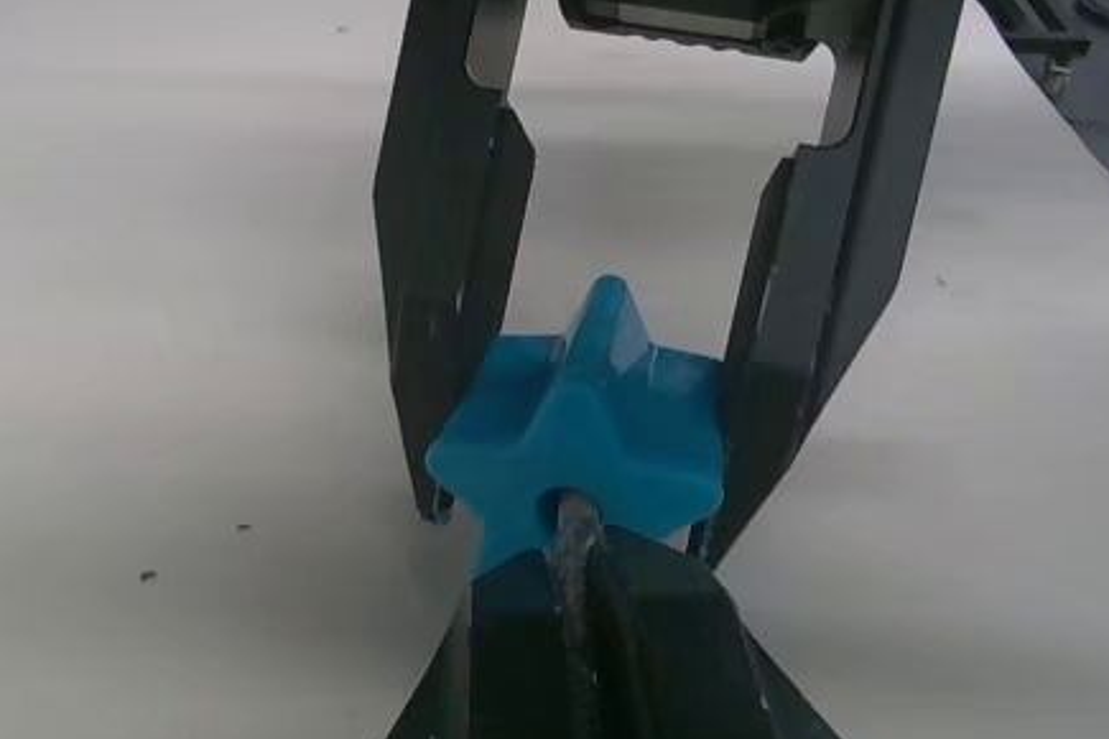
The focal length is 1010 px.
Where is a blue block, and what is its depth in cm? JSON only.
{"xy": [590, 434], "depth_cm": 10.9}
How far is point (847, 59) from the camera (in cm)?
12.2
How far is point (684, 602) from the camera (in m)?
0.08
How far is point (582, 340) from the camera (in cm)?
11.4
